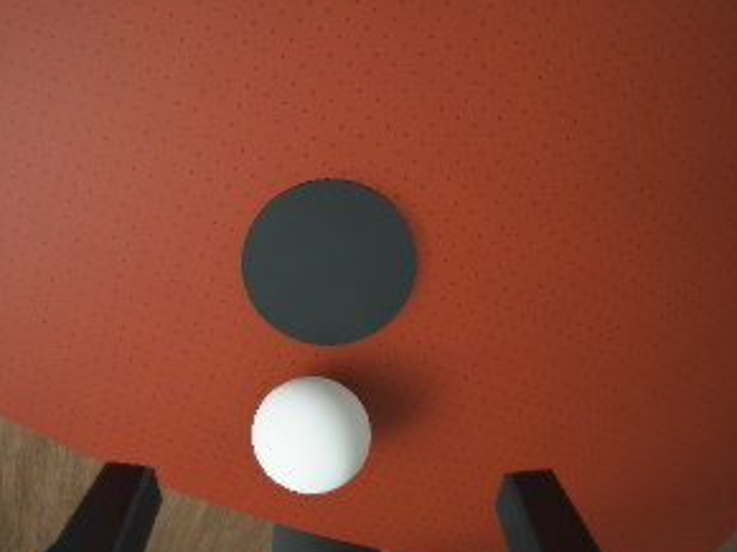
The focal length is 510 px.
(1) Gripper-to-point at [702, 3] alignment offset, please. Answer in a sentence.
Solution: Translate 20.8 cm to the right and 14.0 cm up.
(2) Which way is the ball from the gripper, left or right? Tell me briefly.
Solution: Left.
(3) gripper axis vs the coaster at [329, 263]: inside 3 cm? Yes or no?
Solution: yes
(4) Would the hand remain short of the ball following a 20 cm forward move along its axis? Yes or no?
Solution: no
